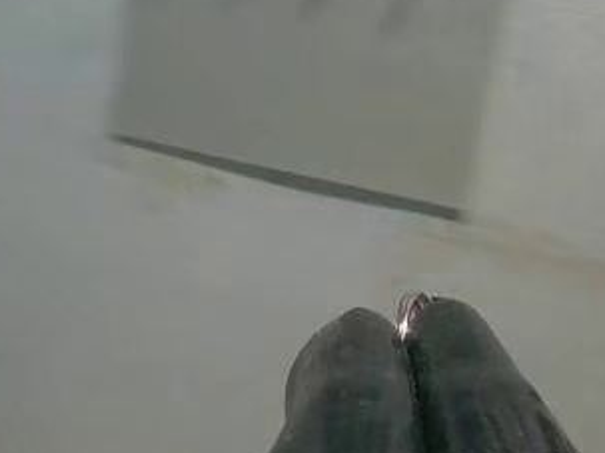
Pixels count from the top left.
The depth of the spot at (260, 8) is 59.2 cm.
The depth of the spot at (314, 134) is 59.4 cm.
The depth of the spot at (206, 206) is 64.0 cm.
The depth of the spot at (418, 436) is 6.9 cm.
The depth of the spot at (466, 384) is 7.3 cm.
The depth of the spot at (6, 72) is 69.4 cm.
